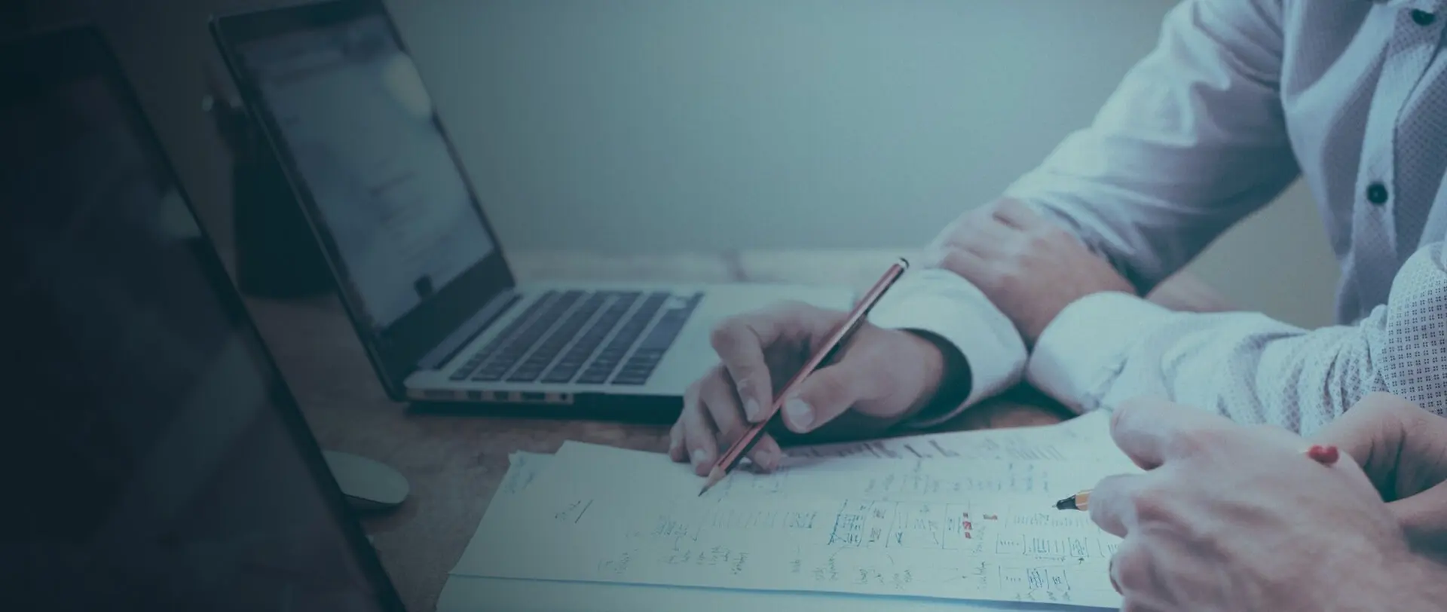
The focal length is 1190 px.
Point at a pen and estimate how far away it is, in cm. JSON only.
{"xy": [1313, 453], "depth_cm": 53.1}
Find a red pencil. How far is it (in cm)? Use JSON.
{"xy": [803, 372], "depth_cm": 70.8}
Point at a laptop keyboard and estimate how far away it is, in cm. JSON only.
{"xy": [583, 338], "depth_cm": 82.0}
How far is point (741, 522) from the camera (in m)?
0.65
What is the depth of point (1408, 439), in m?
0.55
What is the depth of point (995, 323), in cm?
79.4
